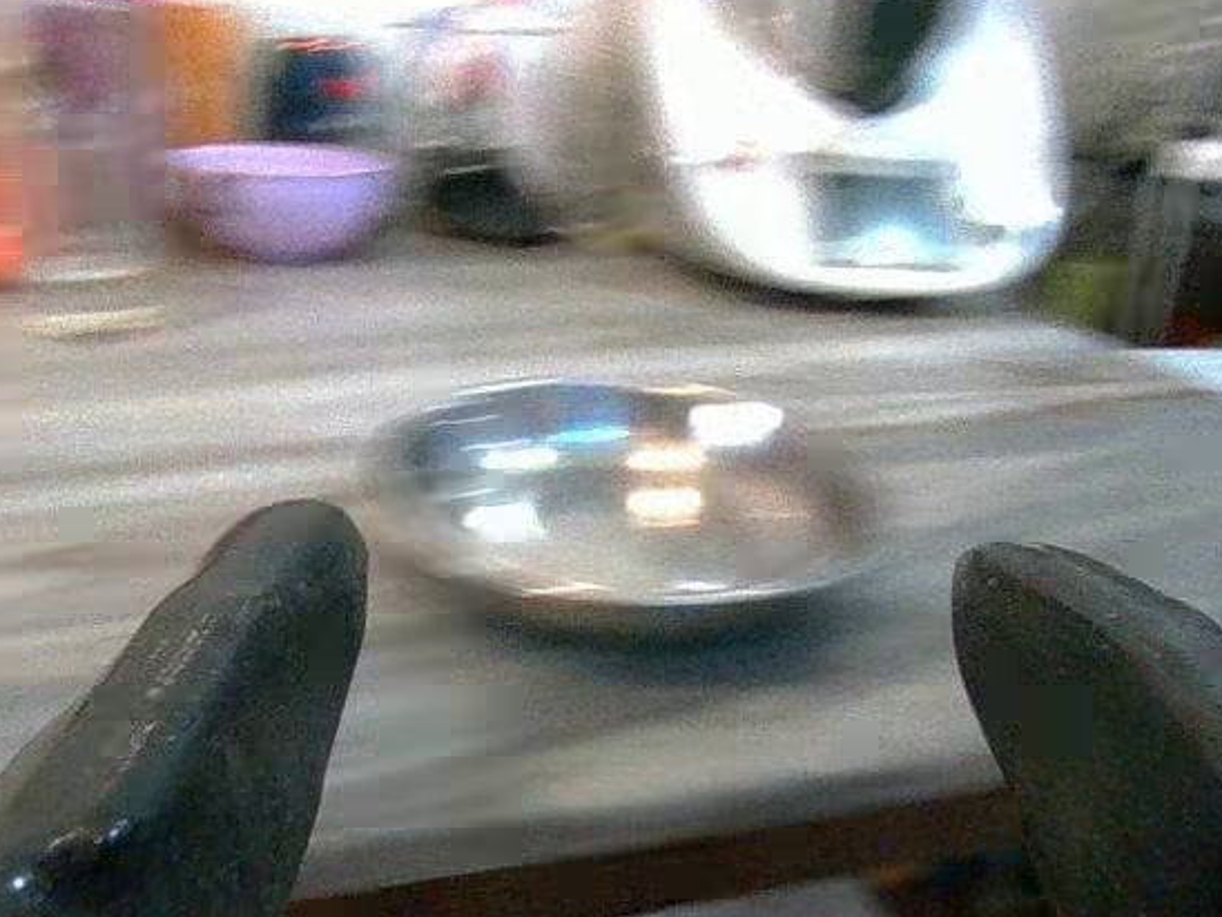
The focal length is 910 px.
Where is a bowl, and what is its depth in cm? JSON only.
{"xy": [585, 507], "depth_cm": 30.5}
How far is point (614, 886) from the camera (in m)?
0.21
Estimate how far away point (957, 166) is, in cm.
63.0
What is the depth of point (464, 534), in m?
0.28
